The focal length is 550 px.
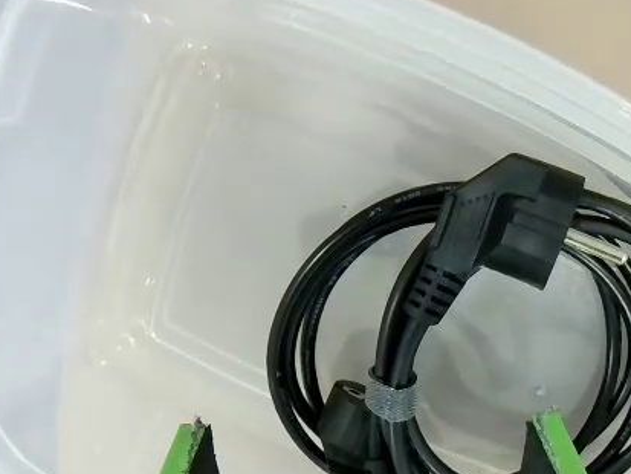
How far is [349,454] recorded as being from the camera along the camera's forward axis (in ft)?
0.68

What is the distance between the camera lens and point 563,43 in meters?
0.20

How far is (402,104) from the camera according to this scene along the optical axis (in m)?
0.21

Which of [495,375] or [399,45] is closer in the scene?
[399,45]

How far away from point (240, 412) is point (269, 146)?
12.9 centimetres

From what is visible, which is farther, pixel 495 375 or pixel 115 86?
pixel 495 375

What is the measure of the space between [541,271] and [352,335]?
0.342 feet

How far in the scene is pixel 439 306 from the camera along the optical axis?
0.549 ft

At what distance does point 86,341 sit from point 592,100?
0.25 metres

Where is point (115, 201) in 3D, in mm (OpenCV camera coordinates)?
(-88, -17, 232)

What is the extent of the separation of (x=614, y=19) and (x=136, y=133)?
20.2 centimetres

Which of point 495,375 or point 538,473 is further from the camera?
point 495,375

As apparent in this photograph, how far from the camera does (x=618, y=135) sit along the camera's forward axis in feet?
0.66

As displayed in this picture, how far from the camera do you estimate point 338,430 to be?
208 millimetres

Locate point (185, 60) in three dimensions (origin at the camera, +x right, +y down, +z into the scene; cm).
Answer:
(-5.3, -7.2, 21.4)

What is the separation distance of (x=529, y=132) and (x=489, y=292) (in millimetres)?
70

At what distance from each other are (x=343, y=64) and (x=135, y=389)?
0.596 ft

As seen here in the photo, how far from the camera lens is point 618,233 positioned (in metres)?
0.18

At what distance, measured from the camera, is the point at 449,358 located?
0.24 m

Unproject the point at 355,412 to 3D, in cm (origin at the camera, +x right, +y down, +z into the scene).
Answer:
(1.5, 6.8, 20.7)

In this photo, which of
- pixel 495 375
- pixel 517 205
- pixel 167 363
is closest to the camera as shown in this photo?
pixel 517 205

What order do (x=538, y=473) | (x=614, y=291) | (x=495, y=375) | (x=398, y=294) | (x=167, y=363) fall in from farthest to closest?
(x=167, y=363) > (x=495, y=375) > (x=614, y=291) > (x=398, y=294) > (x=538, y=473)

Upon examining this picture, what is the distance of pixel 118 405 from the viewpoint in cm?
26.2
